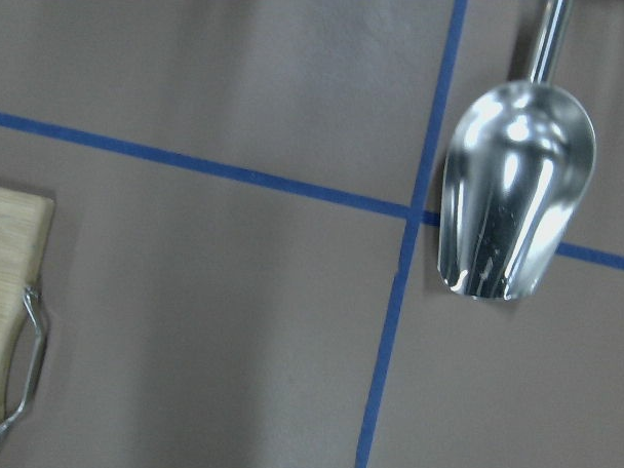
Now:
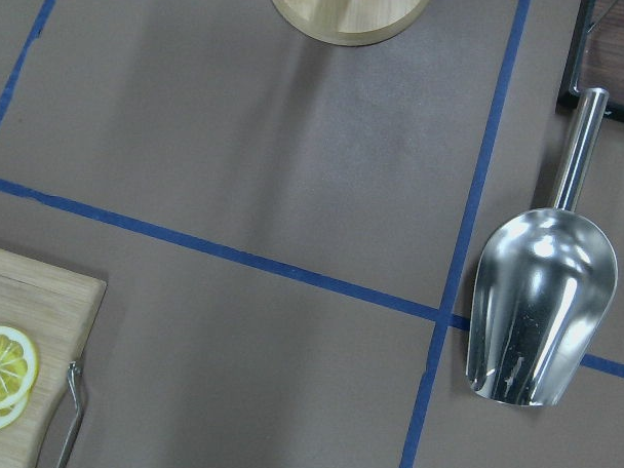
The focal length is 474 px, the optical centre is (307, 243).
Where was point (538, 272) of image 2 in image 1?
[512, 158]
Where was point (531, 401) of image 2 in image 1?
[505, 295]
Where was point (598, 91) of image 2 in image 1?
out of view
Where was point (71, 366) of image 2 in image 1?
[26, 290]
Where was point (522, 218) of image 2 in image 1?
[495, 96]
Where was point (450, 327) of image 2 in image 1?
[421, 224]
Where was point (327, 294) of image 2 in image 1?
[291, 198]
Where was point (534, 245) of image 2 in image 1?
[508, 128]
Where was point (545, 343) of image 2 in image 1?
[520, 233]
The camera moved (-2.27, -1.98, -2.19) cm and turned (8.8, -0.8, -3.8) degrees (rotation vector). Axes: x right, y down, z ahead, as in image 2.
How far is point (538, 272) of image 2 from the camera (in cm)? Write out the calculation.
In image 1: (512, 158)
Lens distortion: small
Without the rotation = (512, 158) rotated by (-8.8, 0.8, 3.8) degrees = (520, 245)
Shift in y = 245 - 272 = -27 px
Pixels from centre = 245 - 243 = 2 px
Depth = (focal length × move down - pixels from centre × move ahead) / shift = (474 × (-1.98) - 2 × (-2.19)) / (-27) = (-938.52 - (-4.38)) / (-27) = -934.14 / (-27) = 34.6 cm
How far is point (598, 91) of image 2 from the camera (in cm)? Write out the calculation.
In image 1: out of view, so can't triangulate
Depth ≈ 34.1 cm
